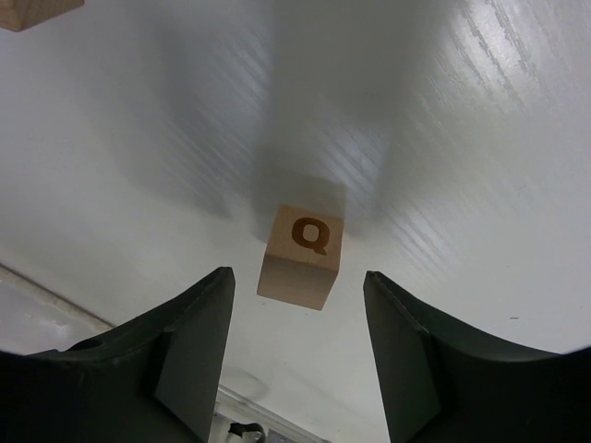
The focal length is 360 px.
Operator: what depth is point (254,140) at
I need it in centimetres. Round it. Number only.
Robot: 14
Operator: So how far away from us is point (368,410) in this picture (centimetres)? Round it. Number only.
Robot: 30
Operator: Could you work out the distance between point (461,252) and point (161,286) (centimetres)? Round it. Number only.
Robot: 17
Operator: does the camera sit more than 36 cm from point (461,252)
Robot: no
